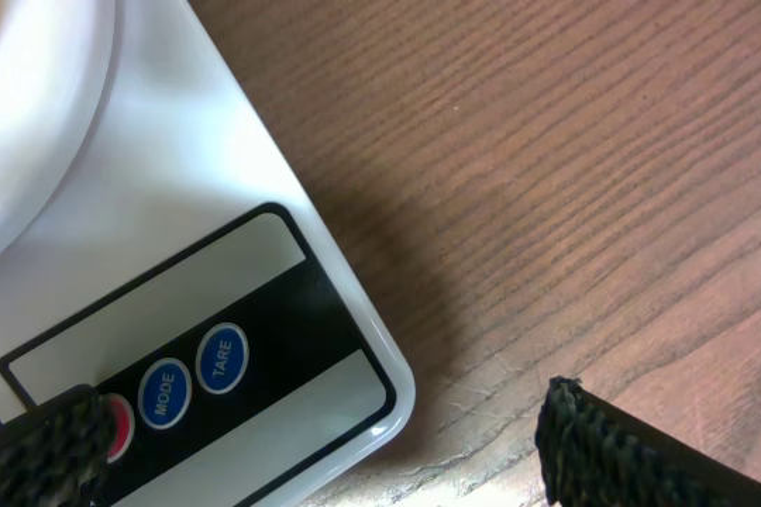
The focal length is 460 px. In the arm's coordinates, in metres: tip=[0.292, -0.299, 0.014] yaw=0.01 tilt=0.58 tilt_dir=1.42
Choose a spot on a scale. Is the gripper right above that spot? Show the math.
Scale: pixel (171, 295)
Spot straight below the gripper: (320, 407)
Offset right in the image ≈ -0.033 m
Offset up in the image ≈ 0.025 m
Image right, in the arm's axes = (cos(yaw), sin(yaw)) = (cos(0.01), sin(0.01)) = (1.000, 0.010)
Image up, in the arm's axes = (-sin(yaw), cos(yaw)) = (-0.010, 1.000)
Move = offset right * image right + offset up * image up = -0.033 * (1.000, 0.010) + 0.025 * (-0.010, 1.000) = (-0.033, 0.025) m
New position = tip + move = (0.292, -0.299) + (-0.033, 0.025) = (0.259, -0.274) m
Length of the move = sqrt((-0.033)^2 + 0.025^2) = 0.041 m
Lined up (within 0.02 m)? 0.041 >= 0.02, so no
